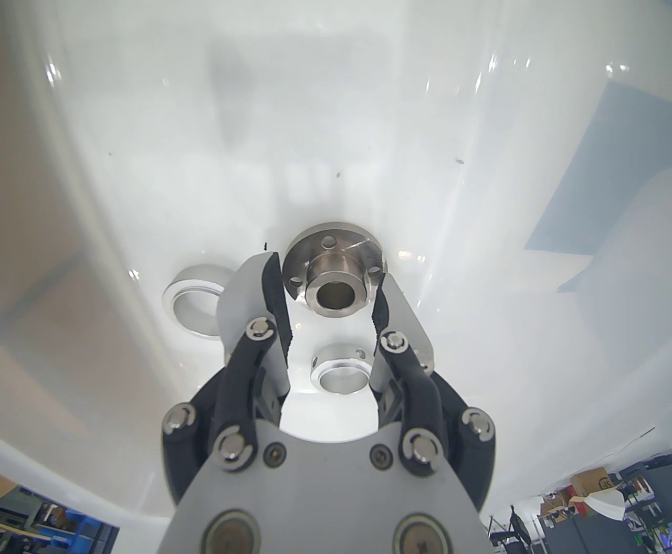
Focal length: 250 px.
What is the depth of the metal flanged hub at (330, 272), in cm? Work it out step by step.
True span ≈ 4.6 cm
Endpoints: (314, 311), (352, 225)
Span in pixels = √((352 − 314)² + (311 − 225)²) = 94 px
Distance from the camera = focal length × true span / span in pixels = 250 × 4.6 / 94 = 12.2 cm
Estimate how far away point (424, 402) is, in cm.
7.0
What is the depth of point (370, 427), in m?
0.271
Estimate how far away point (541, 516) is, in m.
2.560
